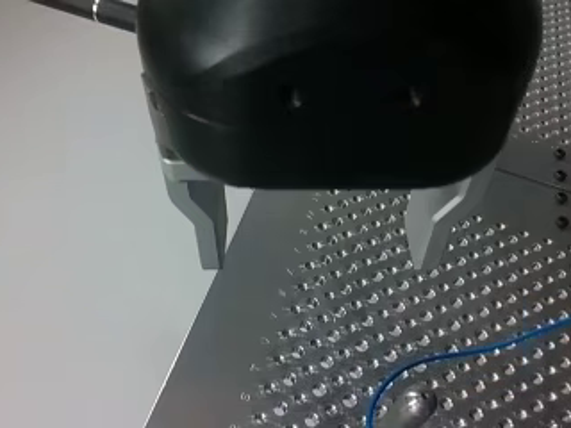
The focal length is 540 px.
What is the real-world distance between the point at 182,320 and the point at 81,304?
69 mm

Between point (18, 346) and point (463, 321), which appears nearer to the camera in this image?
point (18, 346)

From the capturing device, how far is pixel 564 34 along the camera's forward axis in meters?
0.68

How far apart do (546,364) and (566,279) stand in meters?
0.08

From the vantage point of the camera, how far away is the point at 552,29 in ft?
2.23

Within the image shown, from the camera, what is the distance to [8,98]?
50.0 cm

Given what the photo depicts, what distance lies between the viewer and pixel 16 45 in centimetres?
55.3

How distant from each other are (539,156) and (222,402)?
38.1 centimetres

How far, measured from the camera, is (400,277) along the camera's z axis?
408 mm

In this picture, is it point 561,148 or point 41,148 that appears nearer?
point 41,148

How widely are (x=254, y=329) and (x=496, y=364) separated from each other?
169 millimetres

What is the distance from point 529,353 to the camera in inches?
15.06

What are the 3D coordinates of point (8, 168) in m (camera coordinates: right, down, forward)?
(-0.226, -0.037, 0.441)

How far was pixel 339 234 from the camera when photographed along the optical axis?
1.395 ft

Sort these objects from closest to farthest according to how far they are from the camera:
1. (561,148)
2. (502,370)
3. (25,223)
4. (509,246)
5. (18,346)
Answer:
1. (18,346)
2. (502,370)
3. (25,223)
4. (509,246)
5. (561,148)

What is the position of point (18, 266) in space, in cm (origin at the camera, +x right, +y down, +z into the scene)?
(-18.6, 3.7, 37.6)

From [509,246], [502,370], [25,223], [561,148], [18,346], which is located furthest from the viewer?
[561,148]

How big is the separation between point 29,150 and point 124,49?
0.17 meters

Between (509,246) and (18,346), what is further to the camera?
(509,246)

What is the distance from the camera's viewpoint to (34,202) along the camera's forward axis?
1.374 feet

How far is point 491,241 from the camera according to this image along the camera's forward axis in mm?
444

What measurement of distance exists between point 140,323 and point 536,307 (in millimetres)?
292

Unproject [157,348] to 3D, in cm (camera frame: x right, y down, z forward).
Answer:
(-8.3, 8.7, 34.8)
